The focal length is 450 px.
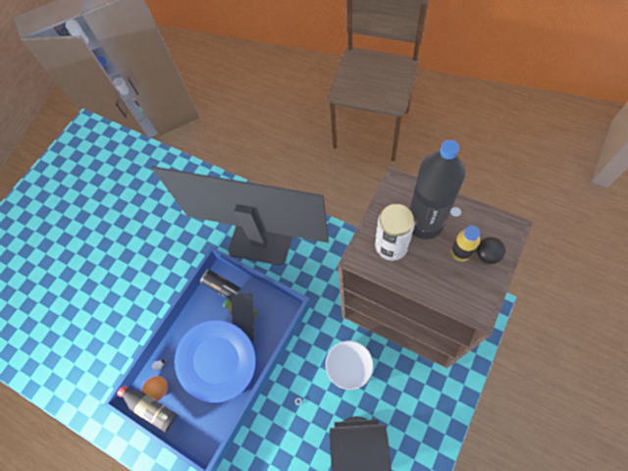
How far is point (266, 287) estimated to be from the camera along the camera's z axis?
1594 millimetres

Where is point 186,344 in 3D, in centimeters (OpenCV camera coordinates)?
(-40.1, 34.5, 143.2)

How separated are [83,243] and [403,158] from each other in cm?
189.7

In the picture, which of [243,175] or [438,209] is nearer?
[438,209]

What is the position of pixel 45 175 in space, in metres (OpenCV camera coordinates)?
(-1.107, -0.249, 1.874)

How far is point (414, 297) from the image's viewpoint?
1.02 metres

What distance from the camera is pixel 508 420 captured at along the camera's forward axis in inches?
86.42

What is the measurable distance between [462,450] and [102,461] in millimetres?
1767

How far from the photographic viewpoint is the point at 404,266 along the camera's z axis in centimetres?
105.4

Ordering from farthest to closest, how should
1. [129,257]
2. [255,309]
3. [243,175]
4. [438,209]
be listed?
1. [243,175]
2. [129,257]
3. [255,309]
4. [438,209]

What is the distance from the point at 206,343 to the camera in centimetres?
144.1

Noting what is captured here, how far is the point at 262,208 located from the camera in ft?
4.62

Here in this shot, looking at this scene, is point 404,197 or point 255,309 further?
point 255,309

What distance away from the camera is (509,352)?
2.32m

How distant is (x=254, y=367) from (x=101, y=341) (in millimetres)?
566

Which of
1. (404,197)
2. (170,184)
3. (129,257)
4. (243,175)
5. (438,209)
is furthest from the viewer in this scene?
(243,175)

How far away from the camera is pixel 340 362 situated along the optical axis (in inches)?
57.77

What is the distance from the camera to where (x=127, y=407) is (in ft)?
4.80

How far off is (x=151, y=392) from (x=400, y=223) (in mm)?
971

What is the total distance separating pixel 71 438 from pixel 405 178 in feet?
7.29

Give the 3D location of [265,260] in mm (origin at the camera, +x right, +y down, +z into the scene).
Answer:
(-174, 90, 1628)

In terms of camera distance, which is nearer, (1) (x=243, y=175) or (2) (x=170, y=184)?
(2) (x=170, y=184)

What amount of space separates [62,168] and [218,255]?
2.734ft
